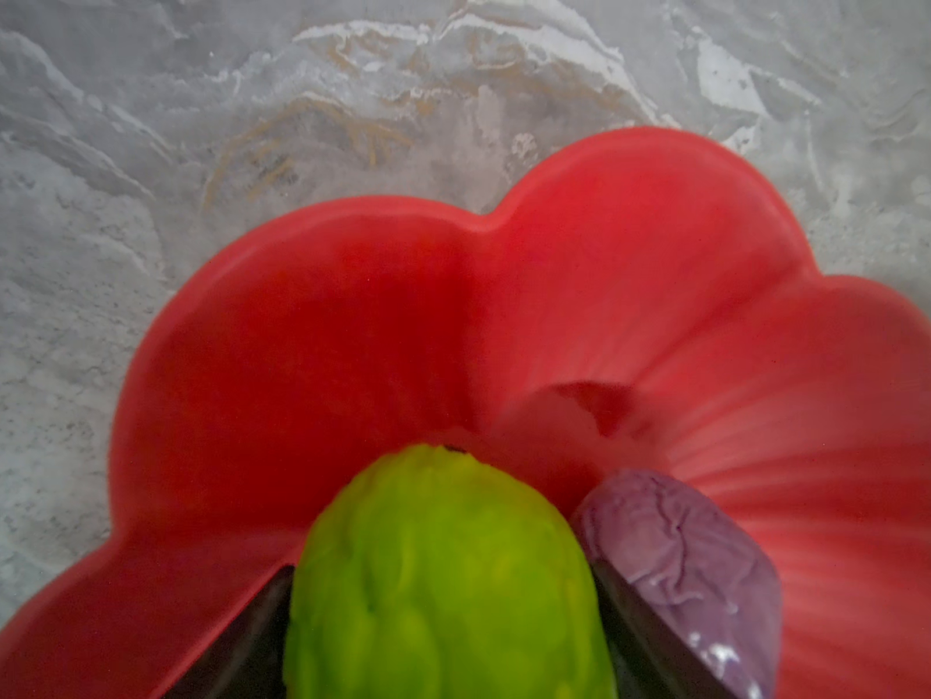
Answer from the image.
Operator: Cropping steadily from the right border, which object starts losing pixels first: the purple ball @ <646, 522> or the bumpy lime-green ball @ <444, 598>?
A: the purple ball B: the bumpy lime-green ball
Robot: A
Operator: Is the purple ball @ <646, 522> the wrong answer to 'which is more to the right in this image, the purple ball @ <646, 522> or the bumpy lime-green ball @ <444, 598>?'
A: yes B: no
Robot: B
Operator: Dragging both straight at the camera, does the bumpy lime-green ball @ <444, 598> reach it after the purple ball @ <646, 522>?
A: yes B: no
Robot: B
